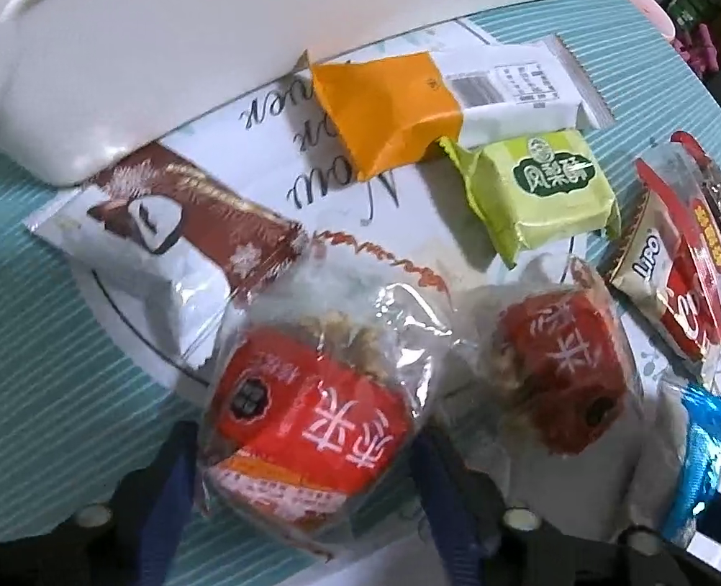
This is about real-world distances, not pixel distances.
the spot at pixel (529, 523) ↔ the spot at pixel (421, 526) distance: 52 millimetres
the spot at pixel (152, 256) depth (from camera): 107 millimetres
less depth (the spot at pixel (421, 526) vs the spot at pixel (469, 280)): the spot at pixel (421, 526)
